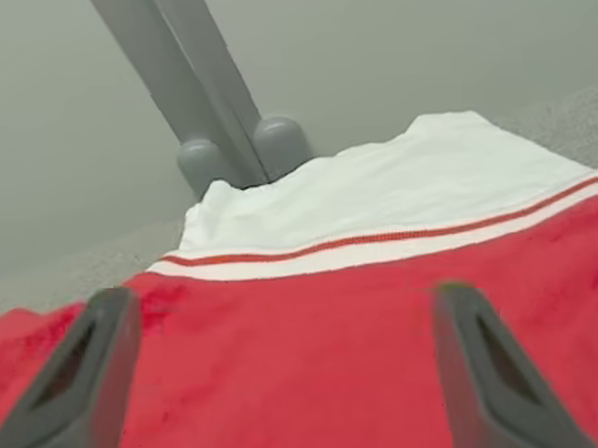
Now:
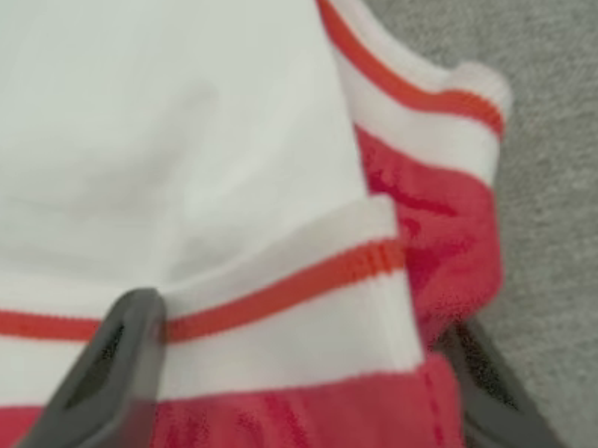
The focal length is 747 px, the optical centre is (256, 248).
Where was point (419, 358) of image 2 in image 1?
moved
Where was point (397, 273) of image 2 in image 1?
moved
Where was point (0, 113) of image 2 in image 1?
out of view
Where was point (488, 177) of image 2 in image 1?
moved
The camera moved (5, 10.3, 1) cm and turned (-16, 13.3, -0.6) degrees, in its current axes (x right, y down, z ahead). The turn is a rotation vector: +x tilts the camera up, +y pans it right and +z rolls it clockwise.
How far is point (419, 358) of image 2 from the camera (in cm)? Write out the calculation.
Same point in image 1: it moved, so can't triangulate
Estimated depth ≈ 8.8 cm
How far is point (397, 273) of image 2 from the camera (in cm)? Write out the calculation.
Same point in image 1: it moved, so can't triangulate
Estimated depth ≈ 9.3 cm
